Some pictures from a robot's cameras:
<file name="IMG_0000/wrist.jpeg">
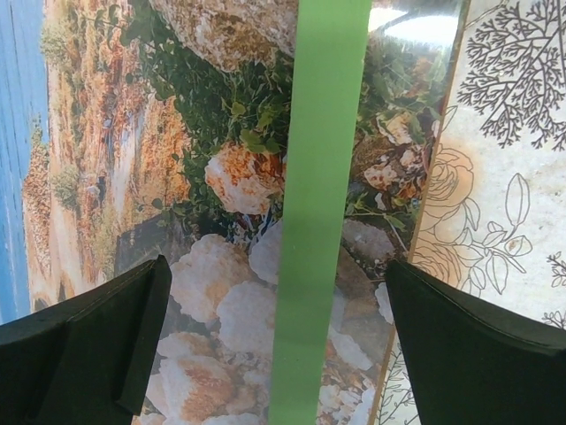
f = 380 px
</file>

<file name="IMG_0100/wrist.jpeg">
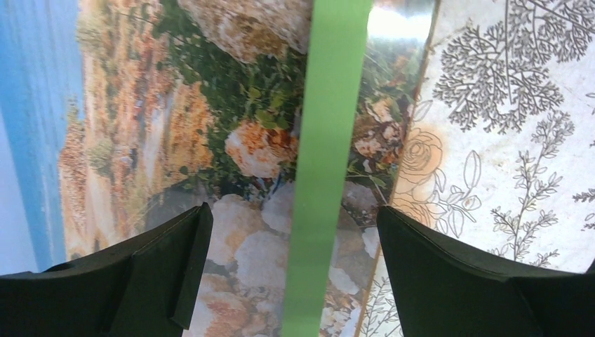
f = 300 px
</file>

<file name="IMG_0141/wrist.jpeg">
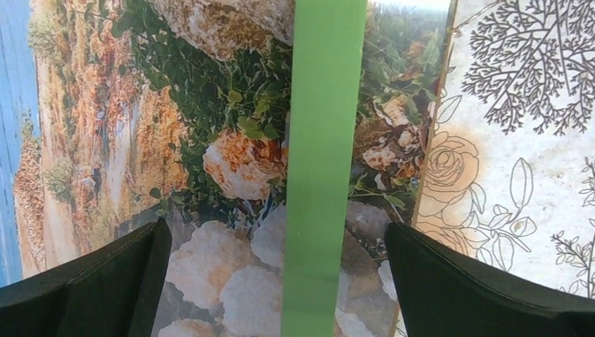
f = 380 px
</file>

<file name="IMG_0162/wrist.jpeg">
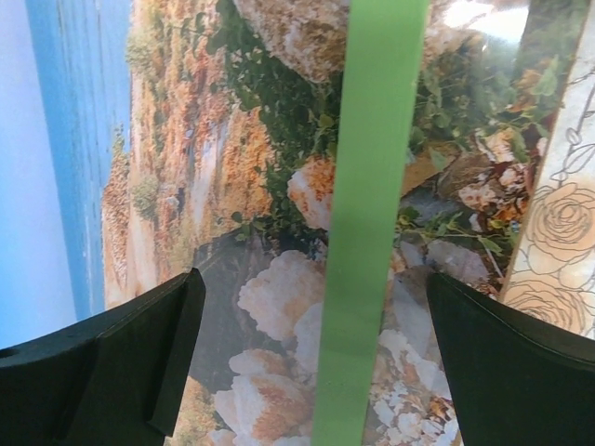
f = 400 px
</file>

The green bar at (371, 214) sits 5 inches from the camera.
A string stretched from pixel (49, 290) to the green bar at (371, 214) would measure 7 inches.
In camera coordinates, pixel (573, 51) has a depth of 4 inches.
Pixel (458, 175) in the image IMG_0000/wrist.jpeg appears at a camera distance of 6 inches.
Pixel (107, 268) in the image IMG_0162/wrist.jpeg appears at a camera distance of 8 inches.
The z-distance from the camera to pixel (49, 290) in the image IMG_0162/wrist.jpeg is 9 inches.
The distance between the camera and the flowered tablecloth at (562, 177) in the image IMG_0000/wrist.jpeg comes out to 5 inches.
